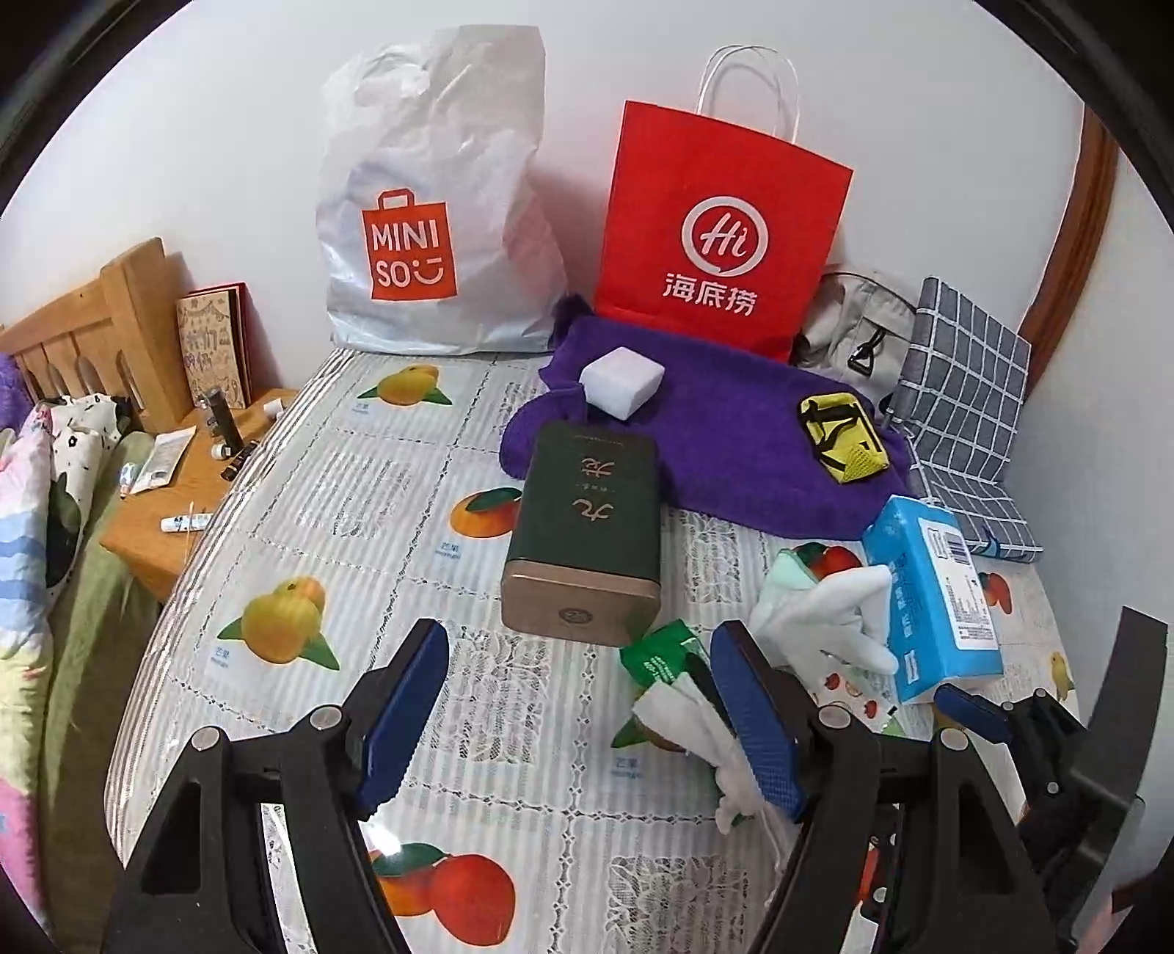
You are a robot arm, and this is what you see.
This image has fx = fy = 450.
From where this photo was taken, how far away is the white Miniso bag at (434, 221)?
288 mm
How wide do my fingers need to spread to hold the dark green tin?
76 mm
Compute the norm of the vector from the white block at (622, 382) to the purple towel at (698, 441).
86 mm
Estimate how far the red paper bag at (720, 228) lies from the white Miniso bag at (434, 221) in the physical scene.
259 mm
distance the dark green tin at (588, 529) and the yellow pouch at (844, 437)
321 mm
